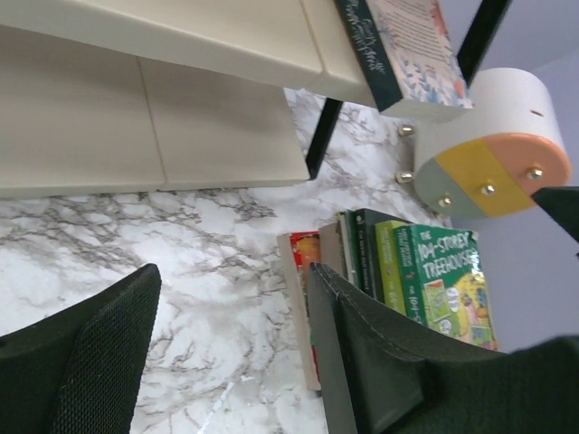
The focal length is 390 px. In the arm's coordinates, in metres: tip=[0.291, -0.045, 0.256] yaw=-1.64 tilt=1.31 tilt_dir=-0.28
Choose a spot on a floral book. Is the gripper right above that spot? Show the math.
Floral book: at (395, 27)
Spot straight below the gripper: (57, 325)
Error right in the image ≈ 0.138 m
Error up in the image ≈ 0.203 m
Image right, in the arm's axes = (cos(yaw), sin(yaw)) = (cos(-1.64), sin(-1.64)) = (-0.069, -0.998)
Image up, in the arm's axes = (-sin(yaw), cos(yaw)) = (0.998, -0.069)
Move = error right × image right + error up × image up = 0.138 × (-0.069, -0.998) + 0.203 × (0.998, -0.069) = (0.193, -0.152) m
New position = tip + move = (0.291, -0.045) + (0.193, -0.152) = (0.484, -0.197) m
Length of the move = √(0.193² + (-0.152)²) = 0.246 m
Lined up (within 0.02 m)? 0.246 ≥ 0.02, so no
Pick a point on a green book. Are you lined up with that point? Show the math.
Green book: at (384, 228)
Spot straight below the gripper: (57, 325)
Error right in the image ≈ 0.284 m
Error up in the image ≈ 0.109 m
Image right, in the arm's axes = (cos(yaw), sin(yaw)) = (cos(-1.64), sin(-1.64)) = (-0.069, -0.998)
Image up, in the arm's axes = (-sin(yaw), cos(yaw)) = (0.998, -0.069)
Move = error right × image right + error up × image up = 0.284 × (-0.069, -0.998) + 0.109 × (0.998, -0.069) = (0.089, -0.291) m
New position = tip + move = (0.291, -0.045) + (0.089, -0.291) = (0.380, -0.336) m
Length of the move = √(0.089² + (-0.291)²) = 0.304 m
Lined up (within 0.02 m)? 0.304 ≥ 0.02, so no
